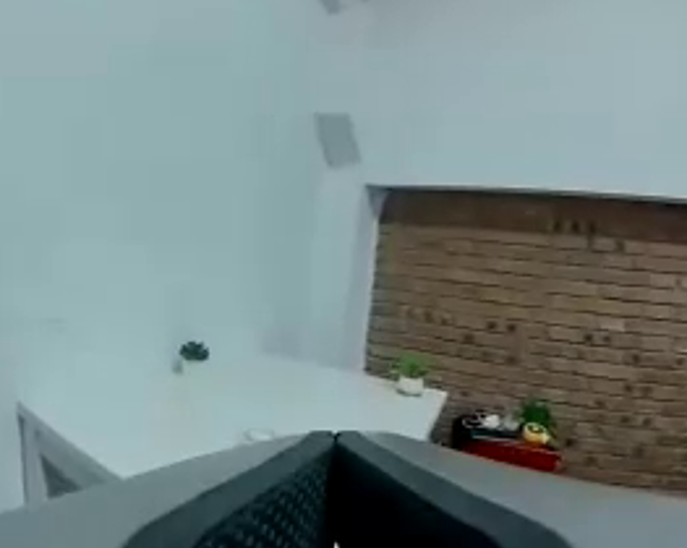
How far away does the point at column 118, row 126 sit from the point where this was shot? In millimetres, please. 658
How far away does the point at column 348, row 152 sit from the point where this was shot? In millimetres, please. 1448
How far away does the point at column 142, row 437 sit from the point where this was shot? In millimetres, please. 545
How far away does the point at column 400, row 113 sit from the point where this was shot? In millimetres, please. 1439
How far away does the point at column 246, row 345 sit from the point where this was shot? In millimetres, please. 1153
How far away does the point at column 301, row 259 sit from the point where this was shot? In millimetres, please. 1413
